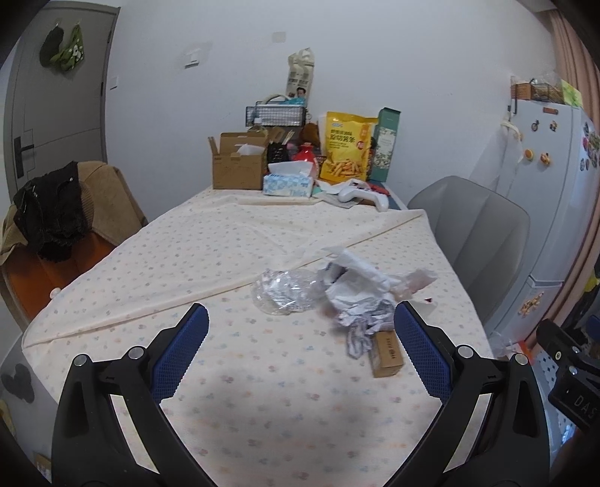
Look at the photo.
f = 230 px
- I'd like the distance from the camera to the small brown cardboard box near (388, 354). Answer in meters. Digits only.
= 0.207
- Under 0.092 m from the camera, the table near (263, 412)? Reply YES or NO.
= NO
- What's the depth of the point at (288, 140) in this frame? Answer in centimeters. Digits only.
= 91.1
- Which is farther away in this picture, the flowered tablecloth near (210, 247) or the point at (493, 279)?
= point at (493, 279)
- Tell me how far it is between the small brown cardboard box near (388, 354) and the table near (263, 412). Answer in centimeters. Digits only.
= 13.9
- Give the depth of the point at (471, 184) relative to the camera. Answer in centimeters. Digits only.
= 63.6
